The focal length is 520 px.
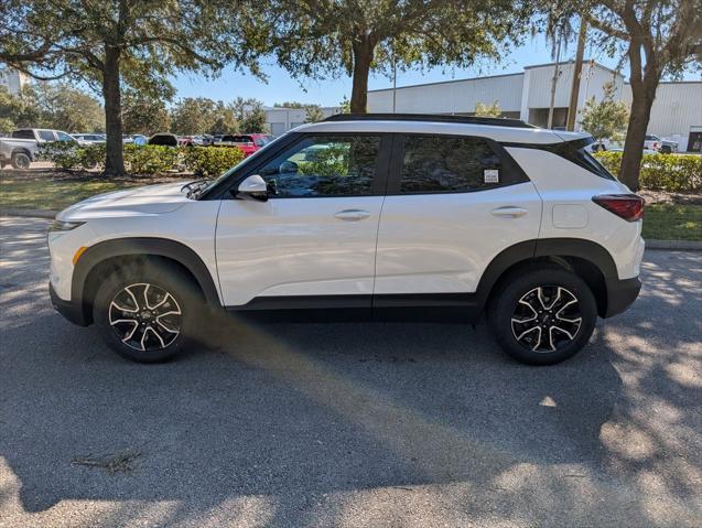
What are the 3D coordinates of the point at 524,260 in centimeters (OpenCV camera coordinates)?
(129, -2, 386)

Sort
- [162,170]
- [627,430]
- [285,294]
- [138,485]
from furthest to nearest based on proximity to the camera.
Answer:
[162,170] → [285,294] → [627,430] → [138,485]

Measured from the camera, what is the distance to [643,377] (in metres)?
3.84

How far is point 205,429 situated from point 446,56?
13.5 metres

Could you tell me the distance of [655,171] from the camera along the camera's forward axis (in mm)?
14414

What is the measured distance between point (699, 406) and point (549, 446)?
4.15ft

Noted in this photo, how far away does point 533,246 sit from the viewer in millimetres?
3738

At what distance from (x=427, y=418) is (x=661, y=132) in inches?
2816

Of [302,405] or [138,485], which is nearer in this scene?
[138,485]

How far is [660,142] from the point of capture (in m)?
46.2

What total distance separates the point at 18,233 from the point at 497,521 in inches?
353

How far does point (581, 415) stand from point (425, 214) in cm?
165

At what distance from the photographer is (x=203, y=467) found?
2746 mm

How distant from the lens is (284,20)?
1224 cm

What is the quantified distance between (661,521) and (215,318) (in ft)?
10.3

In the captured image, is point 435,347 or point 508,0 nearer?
point 435,347

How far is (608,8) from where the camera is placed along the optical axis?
11016 mm

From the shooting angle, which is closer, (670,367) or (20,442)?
(20,442)

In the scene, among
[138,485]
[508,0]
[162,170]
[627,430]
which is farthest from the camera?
[162,170]

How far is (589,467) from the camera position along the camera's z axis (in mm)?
2803

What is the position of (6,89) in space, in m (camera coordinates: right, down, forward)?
(-35.65, -18.00, 53.62)

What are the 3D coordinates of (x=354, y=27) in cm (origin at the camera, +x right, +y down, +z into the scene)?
(7, -501, 1098)

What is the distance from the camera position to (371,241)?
12.0ft
